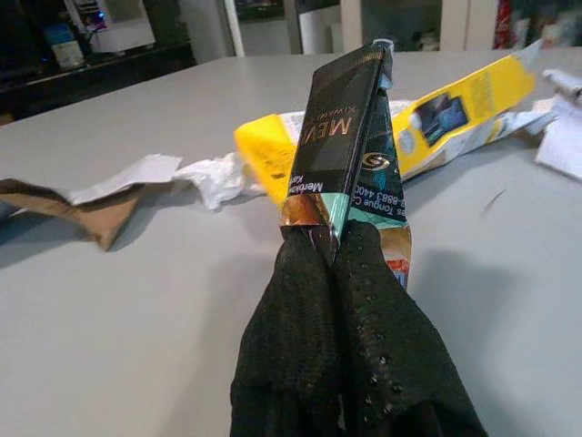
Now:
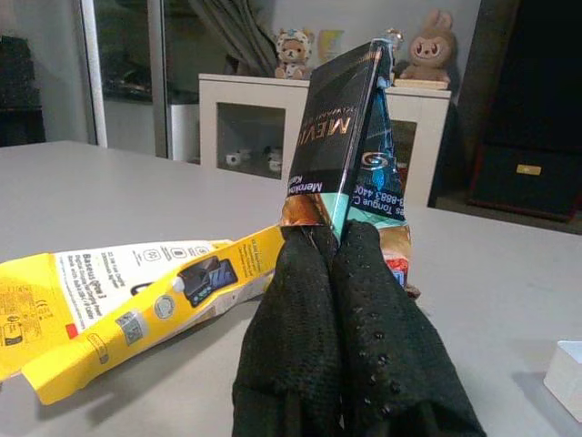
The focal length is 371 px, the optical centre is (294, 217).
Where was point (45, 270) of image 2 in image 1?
[273, 129]
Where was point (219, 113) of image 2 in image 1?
[360, 2]
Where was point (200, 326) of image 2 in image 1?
[422, 176]
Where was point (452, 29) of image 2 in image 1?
out of view
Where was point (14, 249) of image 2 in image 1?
[225, 134]
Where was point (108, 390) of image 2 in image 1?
hidden
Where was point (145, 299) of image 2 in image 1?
hidden
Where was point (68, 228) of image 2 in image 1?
[260, 115]
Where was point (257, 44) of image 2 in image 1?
out of view
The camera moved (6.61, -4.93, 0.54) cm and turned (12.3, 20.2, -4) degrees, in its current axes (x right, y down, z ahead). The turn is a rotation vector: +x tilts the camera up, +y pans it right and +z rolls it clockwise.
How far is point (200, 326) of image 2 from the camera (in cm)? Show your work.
Same point in image 1: (422, 176)
Lens distortion: small
With the camera's turn undone = (422, 176) rotated by (-12.3, -20.2, 4) degrees = (286, 261)
Shift in x = 286 - 200 = 86 px
Pixels from centre = 286 - 294 = -8 px
Depth = (focal length · move right - pixels from centre · move ahead) / shift = (371 · 6.61 - (-8) · 0.54) / 86 = (2452.31 - (-4.32)) / 86 = 2456.63 / 86 = 28.6 cm
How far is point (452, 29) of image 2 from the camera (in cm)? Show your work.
Same point in image 1: out of view, so can't triangulate
Depth ≈ 118.4 cm
